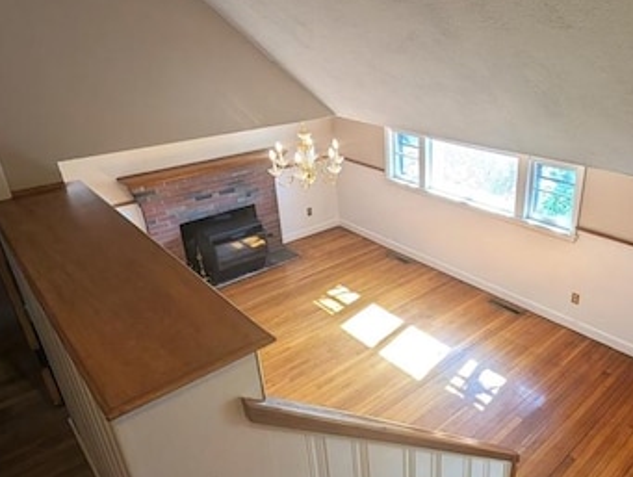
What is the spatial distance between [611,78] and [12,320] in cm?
266

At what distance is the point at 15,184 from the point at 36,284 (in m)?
1.03

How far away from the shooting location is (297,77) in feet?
10.3

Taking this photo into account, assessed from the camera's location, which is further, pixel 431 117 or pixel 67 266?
pixel 431 117

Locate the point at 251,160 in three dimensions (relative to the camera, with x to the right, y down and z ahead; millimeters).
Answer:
(-647, -895, 5537)

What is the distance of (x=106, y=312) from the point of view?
1257mm

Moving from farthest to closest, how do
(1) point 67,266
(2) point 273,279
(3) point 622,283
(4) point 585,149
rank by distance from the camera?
1. (2) point 273,279
2. (3) point 622,283
3. (4) point 585,149
4. (1) point 67,266

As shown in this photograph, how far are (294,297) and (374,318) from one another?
0.97 metres

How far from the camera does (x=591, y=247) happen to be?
11.4ft

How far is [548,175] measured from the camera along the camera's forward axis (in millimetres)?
3750

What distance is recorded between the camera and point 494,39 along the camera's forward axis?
1490 mm

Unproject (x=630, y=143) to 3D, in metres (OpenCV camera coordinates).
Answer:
(1.30, -0.39, 1.63)

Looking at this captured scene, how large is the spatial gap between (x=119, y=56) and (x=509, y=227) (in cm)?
339

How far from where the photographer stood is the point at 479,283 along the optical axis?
464 centimetres

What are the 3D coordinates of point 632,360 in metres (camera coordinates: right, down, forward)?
(2.68, 1.05, 3.32)

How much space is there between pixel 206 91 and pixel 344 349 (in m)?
2.40

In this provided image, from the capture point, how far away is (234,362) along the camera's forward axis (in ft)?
3.27

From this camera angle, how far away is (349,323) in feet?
14.4

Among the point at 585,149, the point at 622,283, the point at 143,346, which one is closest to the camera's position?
the point at 143,346

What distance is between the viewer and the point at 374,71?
244 centimetres

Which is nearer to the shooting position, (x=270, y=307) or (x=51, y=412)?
(x=51, y=412)

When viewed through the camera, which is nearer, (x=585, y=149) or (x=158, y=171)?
(x=585, y=149)

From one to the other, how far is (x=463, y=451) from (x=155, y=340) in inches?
44.4
